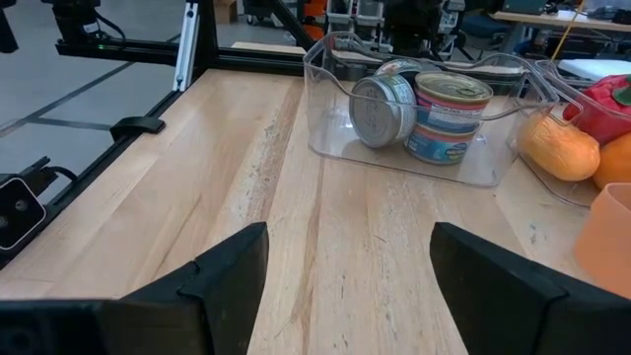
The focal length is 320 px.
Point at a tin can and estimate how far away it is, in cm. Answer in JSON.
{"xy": [437, 147], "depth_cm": 38.1}
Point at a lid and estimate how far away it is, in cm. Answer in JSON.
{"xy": [452, 87], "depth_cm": 36.6}
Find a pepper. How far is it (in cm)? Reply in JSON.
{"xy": [601, 121], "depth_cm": 37.5}
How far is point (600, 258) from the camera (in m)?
0.277
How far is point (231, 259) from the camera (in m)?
0.075
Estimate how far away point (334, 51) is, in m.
0.437
